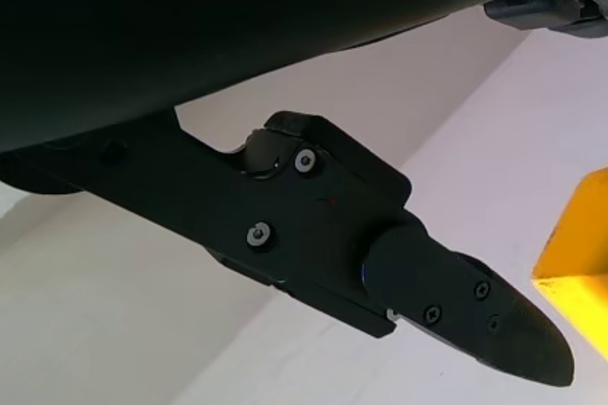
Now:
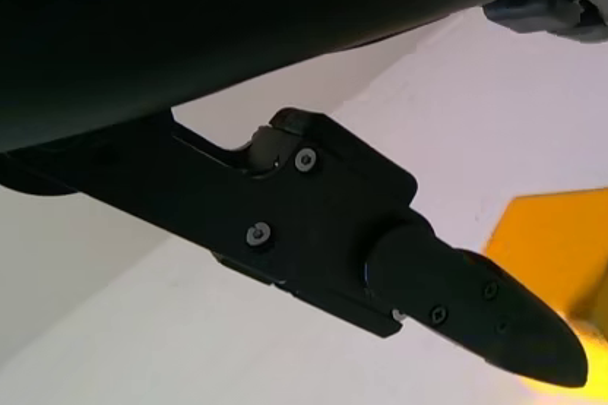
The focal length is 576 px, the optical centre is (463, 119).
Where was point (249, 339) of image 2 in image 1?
out of view
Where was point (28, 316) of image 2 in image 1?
out of view
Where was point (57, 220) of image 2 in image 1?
[49, 382]
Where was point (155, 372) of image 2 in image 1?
out of view
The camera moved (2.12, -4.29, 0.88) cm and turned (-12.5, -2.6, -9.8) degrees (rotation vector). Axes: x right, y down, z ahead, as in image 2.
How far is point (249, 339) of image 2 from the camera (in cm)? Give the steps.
In image 1: out of view, so can't triangulate
Estimated depth ≈ 34.2 cm
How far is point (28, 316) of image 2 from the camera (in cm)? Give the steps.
In image 1: out of view, so can't triangulate
Estimated depth ≈ 58.1 cm
